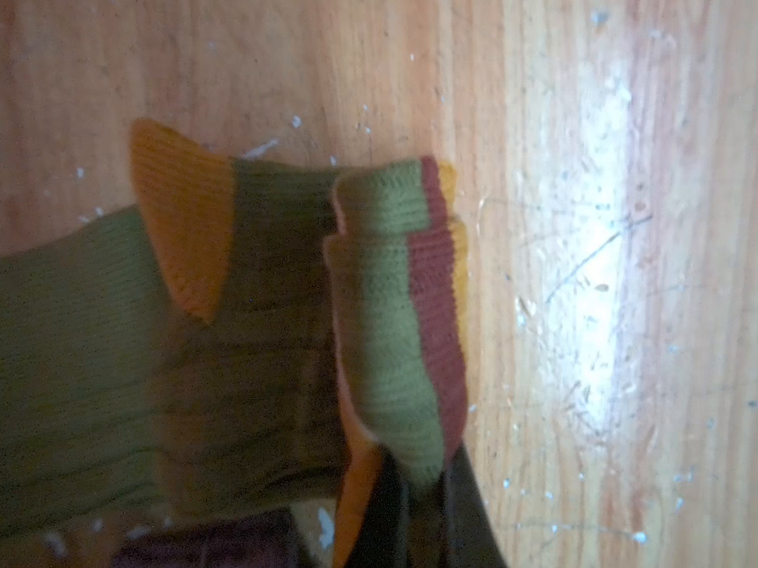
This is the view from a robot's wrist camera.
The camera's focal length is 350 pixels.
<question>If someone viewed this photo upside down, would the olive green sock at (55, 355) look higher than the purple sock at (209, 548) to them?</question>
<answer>No</answer>
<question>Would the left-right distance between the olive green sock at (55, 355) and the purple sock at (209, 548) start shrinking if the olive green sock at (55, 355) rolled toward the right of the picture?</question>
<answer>Yes</answer>
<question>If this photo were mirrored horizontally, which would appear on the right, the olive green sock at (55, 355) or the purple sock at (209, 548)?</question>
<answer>The olive green sock</answer>
